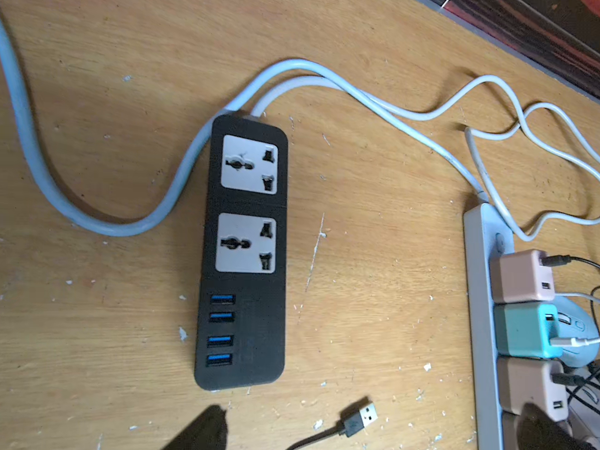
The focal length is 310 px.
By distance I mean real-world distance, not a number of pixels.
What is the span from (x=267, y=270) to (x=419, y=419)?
0.171 m

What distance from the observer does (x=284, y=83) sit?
0.873 ft

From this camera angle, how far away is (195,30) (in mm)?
261

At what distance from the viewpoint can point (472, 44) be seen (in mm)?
371

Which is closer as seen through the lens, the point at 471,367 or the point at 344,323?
the point at 344,323

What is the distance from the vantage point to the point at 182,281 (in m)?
0.214

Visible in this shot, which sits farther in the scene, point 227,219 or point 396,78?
point 396,78

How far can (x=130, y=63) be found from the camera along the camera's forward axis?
24.1 cm

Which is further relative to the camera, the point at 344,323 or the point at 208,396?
the point at 344,323

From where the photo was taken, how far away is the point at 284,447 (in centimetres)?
20.4

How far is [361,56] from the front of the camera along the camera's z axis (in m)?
0.308

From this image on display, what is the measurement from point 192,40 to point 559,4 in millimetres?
440

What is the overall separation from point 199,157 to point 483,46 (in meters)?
0.381

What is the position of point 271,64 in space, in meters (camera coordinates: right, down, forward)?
(-0.020, -0.122, 0.273)

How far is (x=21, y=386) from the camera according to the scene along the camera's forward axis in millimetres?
183

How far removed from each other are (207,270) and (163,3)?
0.193 m

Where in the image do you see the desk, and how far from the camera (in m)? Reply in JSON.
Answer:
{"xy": [55, 299], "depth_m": 0.196}

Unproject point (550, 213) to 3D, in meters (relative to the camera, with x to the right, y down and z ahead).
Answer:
(0.315, -0.015, 0.339)
